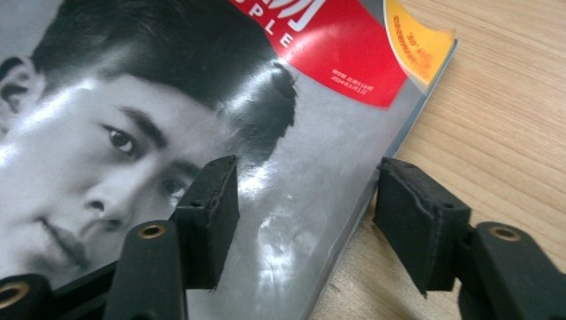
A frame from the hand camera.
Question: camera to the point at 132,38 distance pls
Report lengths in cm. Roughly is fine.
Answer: Depth: 12 cm.

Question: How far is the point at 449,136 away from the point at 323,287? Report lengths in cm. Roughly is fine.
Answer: I get 9 cm.

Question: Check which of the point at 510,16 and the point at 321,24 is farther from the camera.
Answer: The point at 510,16, it's more distant.

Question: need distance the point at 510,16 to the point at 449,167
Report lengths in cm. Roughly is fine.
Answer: 12 cm or so.

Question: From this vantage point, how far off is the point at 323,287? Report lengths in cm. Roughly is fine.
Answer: 9 cm from the camera.

